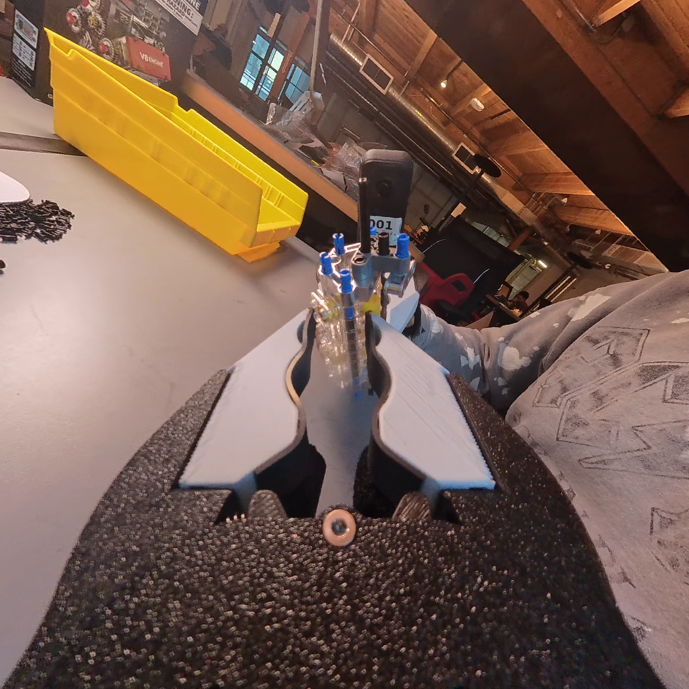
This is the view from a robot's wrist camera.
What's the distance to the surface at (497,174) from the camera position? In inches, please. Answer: 139.3 in
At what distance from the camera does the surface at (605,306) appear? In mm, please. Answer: 346 mm
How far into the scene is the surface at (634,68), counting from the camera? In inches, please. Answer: 113.7 in
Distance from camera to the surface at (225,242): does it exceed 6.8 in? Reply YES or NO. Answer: YES
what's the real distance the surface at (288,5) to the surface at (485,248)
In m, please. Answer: 5.250 m
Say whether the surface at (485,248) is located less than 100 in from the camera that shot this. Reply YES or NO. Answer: YES
